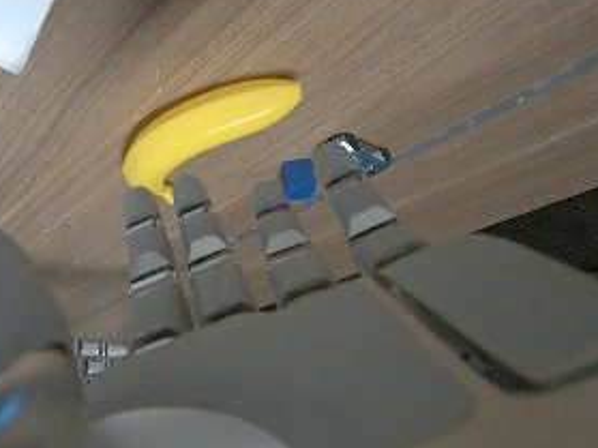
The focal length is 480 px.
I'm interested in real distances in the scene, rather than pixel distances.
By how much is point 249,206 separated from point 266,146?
0.350 ft

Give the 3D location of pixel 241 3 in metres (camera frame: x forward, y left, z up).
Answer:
(0.278, 0.035, 0.120)

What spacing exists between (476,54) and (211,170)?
21.7 centimetres

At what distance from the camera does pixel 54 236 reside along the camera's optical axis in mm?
483

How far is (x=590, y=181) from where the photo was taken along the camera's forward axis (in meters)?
0.632

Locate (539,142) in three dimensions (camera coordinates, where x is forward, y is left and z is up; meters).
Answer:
(0.524, -0.211, 0.072)

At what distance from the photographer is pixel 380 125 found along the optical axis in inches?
17.01

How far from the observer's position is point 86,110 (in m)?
0.319

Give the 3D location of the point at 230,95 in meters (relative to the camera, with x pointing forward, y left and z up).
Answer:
(0.326, 0.049, 0.082)

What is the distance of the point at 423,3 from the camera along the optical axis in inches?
12.61

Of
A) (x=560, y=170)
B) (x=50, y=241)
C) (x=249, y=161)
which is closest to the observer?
(x=249, y=161)

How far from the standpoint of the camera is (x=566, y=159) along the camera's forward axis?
0.572m

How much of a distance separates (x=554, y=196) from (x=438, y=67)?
0.335m

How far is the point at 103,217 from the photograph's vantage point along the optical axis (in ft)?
1.534

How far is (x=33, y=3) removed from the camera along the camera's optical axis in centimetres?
23.0

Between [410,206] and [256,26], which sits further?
[410,206]

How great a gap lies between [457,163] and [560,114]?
0.284 ft

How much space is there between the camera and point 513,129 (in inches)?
19.28

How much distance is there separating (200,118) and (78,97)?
0.088m

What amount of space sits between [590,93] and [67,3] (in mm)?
418

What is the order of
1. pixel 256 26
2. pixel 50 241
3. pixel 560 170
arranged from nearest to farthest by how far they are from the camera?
1. pixel 256 26
2. pixel 50 241
3. pixel 560 170

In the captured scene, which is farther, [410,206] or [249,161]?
[410,206]
